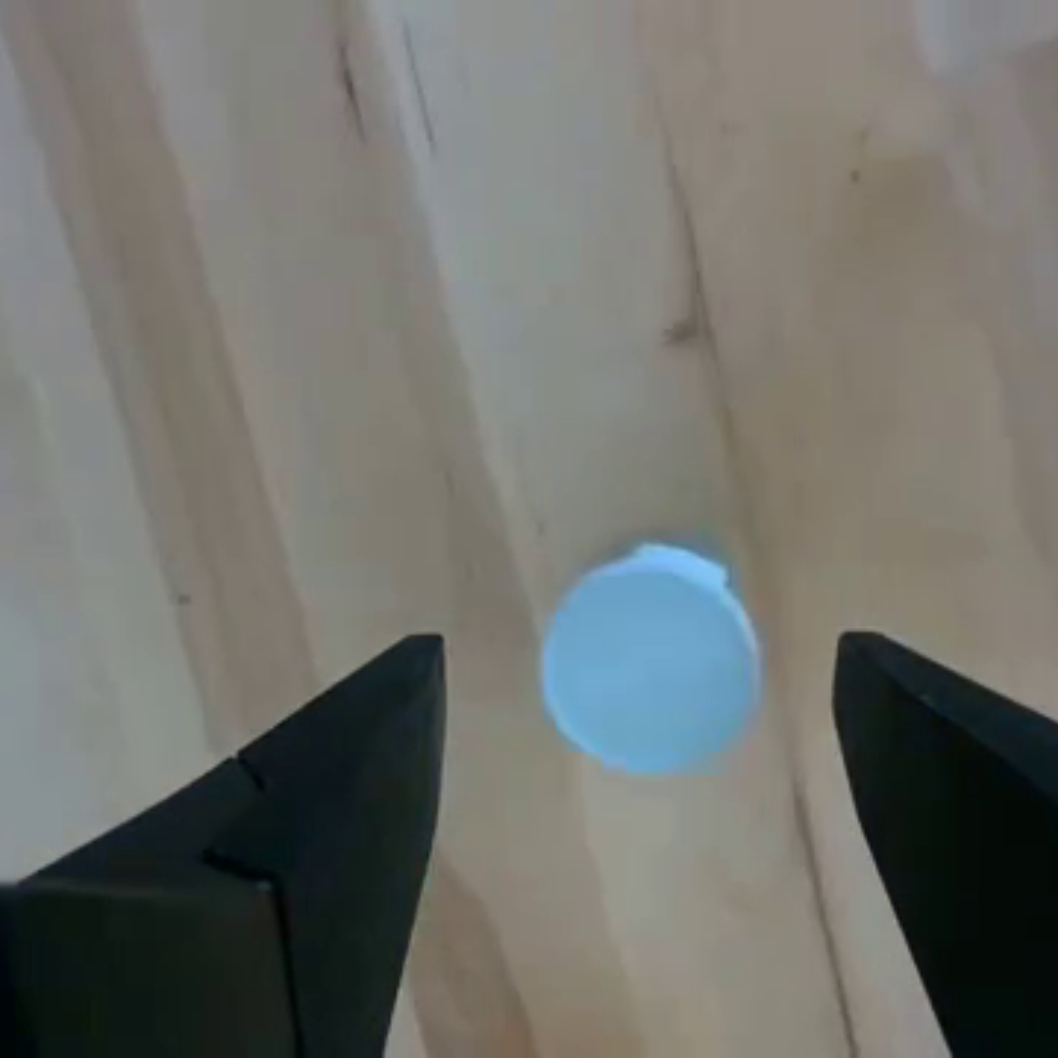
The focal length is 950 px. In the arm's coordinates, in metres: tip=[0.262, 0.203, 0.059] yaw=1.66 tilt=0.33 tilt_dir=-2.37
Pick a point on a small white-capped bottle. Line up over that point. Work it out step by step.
Small white-capped bottle: at (648, 659)
Where the gripper would land: (674, 673)
Offset right in the image ≈ -0.004 m
Offset up in the image ≈ 0.001 m
Image right, in the arm's axes = (cos(yaw), sin(yaw)) = (cos(1.66), sin(1.66)) = (-0.089, 0.996)
Image up, in the arm's axes = (-sin(yaw), cos(yaw)) = (-0.996, -0.089)
Move = offset right × image right + offset up × image up = -0.004 × (-0.089, 0.996) + 0.001 × (-0.996, -0.089) = (-0.001, -0.004) m
New position = tip + move = (0.262, 0.203) + (-0.001, -0.004) = (0.261, 0.199) m
Length of the move = √((-0.001)² + (-0.004)²) = 0.004 m
Lined up already (within 0.02 m)? 0.004 < 0.02, so yes
